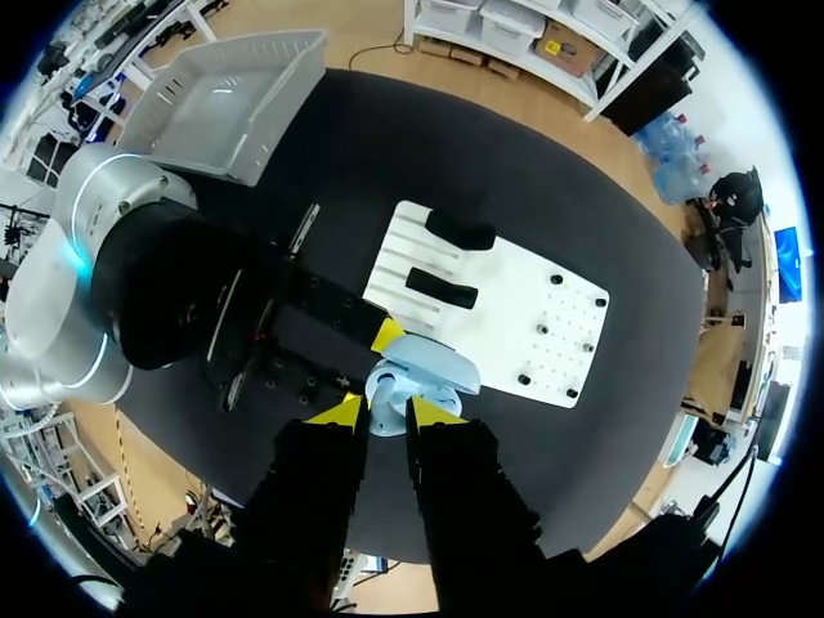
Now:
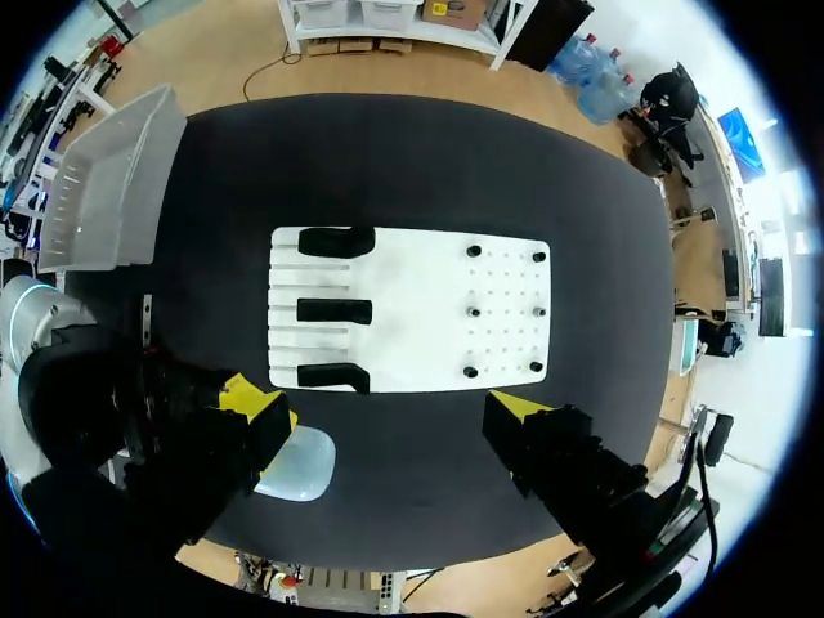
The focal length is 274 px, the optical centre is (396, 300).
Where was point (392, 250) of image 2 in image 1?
[497, 255]
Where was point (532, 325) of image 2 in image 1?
[579, 357]
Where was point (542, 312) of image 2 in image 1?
[590, 349]
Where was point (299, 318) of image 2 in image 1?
[407, 284]
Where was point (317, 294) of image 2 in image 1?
[426, 269]
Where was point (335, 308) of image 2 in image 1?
[438, 287]
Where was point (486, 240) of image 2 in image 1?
[566, 273]
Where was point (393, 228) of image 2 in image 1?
[501, 237]
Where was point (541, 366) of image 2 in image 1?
[575, 394]
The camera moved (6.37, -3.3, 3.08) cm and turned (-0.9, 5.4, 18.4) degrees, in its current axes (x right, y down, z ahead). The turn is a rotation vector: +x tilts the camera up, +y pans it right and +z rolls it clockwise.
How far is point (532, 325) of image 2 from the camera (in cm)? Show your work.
Match in image 1: (579, 357)
Lens distortion: too large to triangulate
Estimated depth ≈ 26.9 cm
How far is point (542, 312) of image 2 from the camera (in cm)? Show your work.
Match in image 1: (590, 349)
Lens distortion: too large to triangulate
Estimated depth ≈ 26.3 cm
